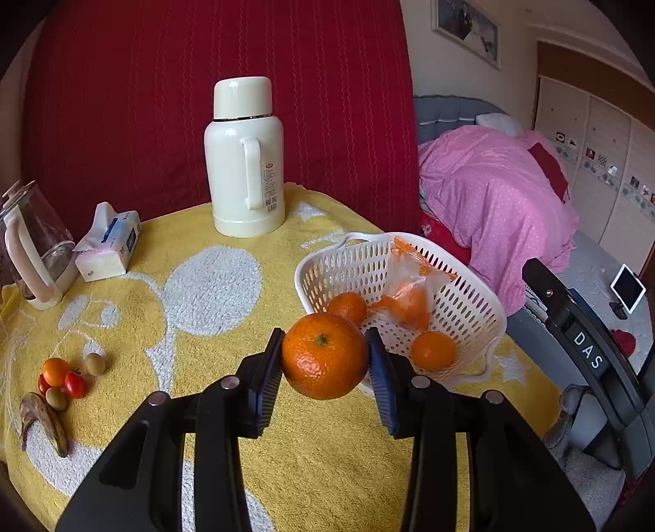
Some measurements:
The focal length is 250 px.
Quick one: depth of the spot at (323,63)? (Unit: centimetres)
Roughly 73.5 cm
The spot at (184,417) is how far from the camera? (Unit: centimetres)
Roughly 6.2 cm
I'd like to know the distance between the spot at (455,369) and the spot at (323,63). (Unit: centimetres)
Roughly 105.1 cm
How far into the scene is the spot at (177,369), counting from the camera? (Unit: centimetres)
Roughly 19.9 cm
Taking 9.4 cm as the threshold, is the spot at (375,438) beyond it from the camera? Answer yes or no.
Yes
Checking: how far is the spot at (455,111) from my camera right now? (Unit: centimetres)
Roughly 129.4 cm
